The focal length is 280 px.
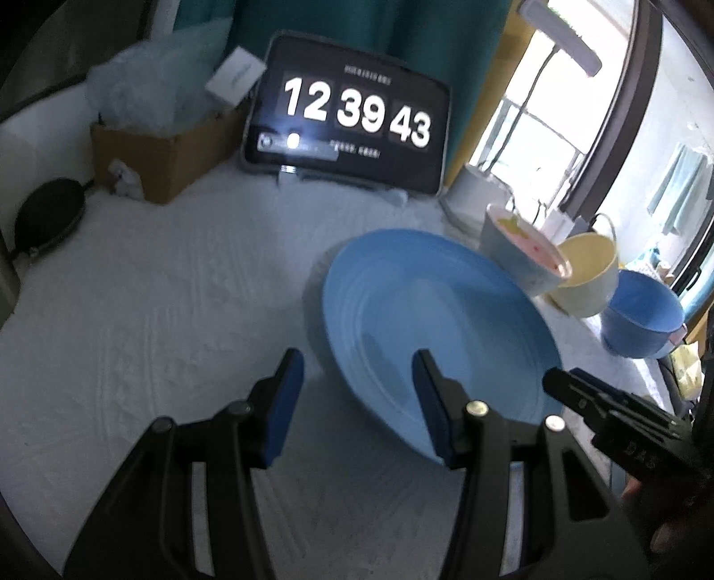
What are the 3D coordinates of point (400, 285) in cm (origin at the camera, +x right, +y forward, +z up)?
(3.0, 17.4, 0.2)

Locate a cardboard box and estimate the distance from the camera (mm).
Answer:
(156, 156), 161 mm

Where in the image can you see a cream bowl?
(589, 277)

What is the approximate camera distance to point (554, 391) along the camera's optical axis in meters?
0.133

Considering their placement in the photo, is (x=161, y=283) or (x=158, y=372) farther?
(x=161, y=283)

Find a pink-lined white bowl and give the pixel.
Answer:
(527, 250)

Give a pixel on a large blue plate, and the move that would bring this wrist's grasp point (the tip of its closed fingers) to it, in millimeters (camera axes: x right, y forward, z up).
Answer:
(442, 330), offset (56, 37, 8)

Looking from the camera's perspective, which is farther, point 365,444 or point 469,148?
point 469,148

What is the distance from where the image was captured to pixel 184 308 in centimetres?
14.1

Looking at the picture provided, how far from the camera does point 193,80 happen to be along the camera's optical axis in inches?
5.92

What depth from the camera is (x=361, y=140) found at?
28.4 cm

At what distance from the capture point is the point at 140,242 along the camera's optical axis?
0.528 feet

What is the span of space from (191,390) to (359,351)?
89 millimetres

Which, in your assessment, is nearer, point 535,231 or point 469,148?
point 535,231

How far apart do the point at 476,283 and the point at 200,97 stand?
27.6 cm

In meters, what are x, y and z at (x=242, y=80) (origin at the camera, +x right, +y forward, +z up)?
(-0.097, 0.171, 0.180)

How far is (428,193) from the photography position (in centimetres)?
33.3

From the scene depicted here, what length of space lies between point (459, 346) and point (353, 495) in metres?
0.112

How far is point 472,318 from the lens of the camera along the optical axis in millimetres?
175

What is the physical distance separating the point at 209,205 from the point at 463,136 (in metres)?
0.353

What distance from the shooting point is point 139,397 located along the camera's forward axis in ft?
0.316

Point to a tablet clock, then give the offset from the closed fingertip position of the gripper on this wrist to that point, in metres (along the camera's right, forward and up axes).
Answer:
(353, 121), offset (-0.001, 0.143, 0.227)

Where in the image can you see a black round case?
[49,214]
